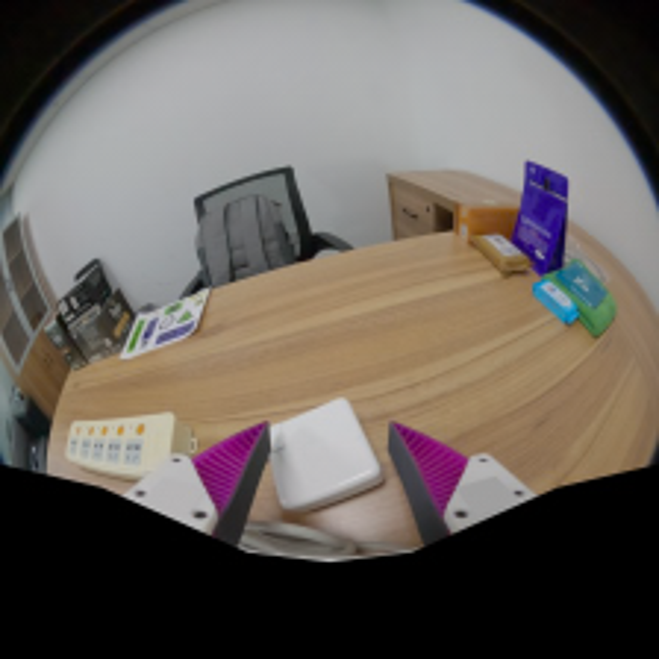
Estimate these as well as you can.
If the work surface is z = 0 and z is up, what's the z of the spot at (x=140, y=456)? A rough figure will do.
3 cm
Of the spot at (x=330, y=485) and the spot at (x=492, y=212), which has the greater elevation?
The spot at (x=492, y=212)
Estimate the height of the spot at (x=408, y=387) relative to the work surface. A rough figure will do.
0 cm
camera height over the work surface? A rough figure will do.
21 cm
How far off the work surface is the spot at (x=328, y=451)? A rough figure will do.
3 cm
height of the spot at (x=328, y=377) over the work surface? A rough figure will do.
0 cm
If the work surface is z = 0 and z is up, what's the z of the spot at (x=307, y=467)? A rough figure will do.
3 cm
